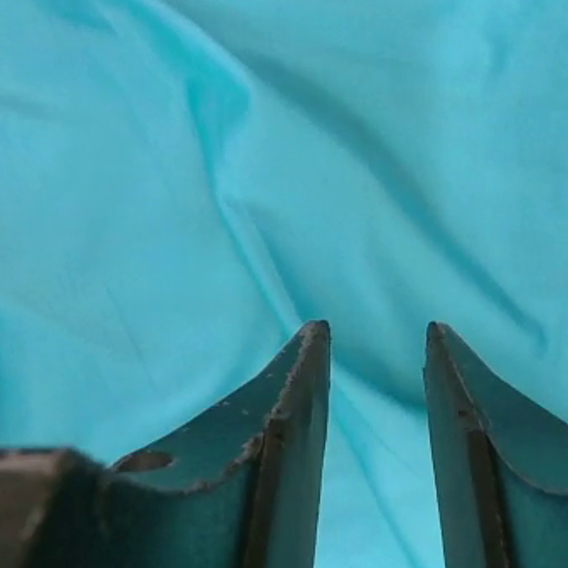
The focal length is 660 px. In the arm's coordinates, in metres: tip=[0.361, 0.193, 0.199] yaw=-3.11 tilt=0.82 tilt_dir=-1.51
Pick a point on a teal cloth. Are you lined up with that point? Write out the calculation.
Teal cloth: at (142, 145)
Spot straight below the gripper: (391, 278)
Offset right in the image ≈ -0.123 m
Offset up in the image ≈ 0.066 m
Image right, in the arm's axes = (cos(yaw), sin(yaw)) = (cos(-3.11), sin(-3.11)) = (-1.000, -0.032)
Image up, in the arm's axes = (-sin(yaw), cos(yaw)) = (0.032, -1.000)
Move = offset right × image right + offset up × image up = -0.123 × (-1.000, -0.032) + 0.066 × (0.032, -1.000) = (0.125, -0.062) m
New position = tip + move = (0.361, 0.193) + (0.125, -0.062) = (0.486, 0.131) m
Length of the move = √(0.125² + (-0.062)²) = 0.140 m
Lined up (within 0.02 m)? 0.140 ≥ 0.02, so no
